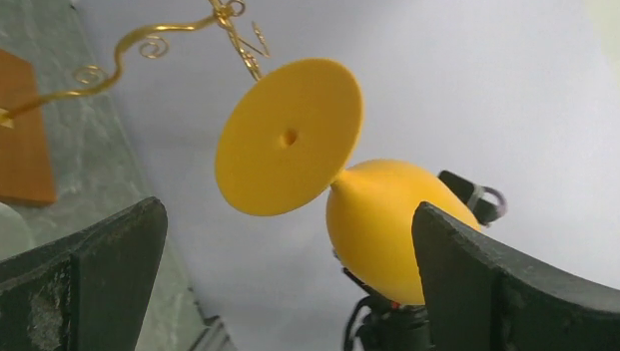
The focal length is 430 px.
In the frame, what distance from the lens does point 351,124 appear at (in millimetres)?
163

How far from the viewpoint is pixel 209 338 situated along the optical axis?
82.8cm

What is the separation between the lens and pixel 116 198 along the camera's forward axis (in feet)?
2.328

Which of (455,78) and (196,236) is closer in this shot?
(455,78)

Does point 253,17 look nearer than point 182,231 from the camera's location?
Yes

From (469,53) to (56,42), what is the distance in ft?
2.374

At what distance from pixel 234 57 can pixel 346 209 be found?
670 millimetres

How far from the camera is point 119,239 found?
11.1cm

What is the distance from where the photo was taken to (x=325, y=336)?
0.873m

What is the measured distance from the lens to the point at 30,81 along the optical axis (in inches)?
22.86

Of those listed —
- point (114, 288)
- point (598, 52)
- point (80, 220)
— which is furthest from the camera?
point (598, 52)

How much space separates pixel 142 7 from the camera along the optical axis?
0.835 metres

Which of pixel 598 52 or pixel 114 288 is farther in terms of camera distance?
pixel 598 52

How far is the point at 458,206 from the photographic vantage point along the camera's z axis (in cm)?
26.3

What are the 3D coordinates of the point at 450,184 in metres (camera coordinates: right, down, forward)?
(0.135, 0.009, 0.415)

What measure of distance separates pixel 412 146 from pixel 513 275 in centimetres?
74.8

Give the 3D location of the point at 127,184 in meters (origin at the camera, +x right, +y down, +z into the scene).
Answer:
(-0.324, 0.016, 0.759)

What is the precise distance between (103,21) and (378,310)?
2.588 ft

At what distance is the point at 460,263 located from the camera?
0.335 ft

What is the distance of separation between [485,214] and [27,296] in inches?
15.49

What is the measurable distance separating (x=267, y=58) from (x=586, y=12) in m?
0.583

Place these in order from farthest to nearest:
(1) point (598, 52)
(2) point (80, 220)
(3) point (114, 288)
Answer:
(1) point (598, 52)
(2) point (80, 220)
(3) point (114, 288)

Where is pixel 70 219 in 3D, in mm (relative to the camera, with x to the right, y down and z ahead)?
(-331, 61, 591)
